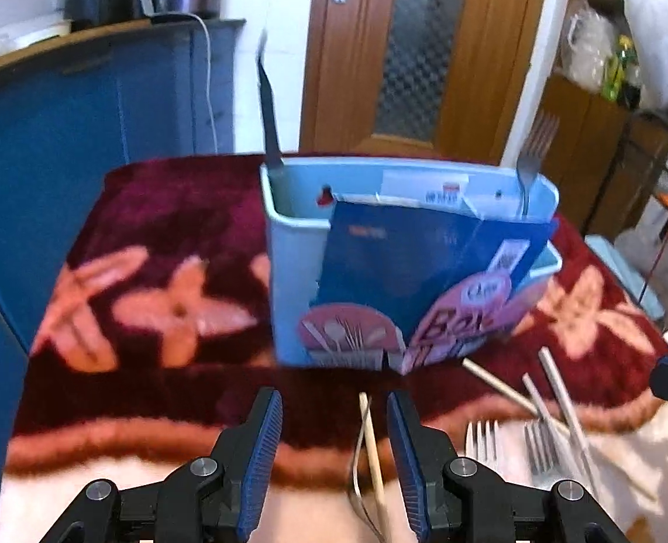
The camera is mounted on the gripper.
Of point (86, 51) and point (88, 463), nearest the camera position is point (88, 463).
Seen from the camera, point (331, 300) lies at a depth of 17.3cm.
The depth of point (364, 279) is 16.5cm.
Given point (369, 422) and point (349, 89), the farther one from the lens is point (349, 89).
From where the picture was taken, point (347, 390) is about 20.0cm away.
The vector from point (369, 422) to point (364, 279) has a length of 7.7cm.
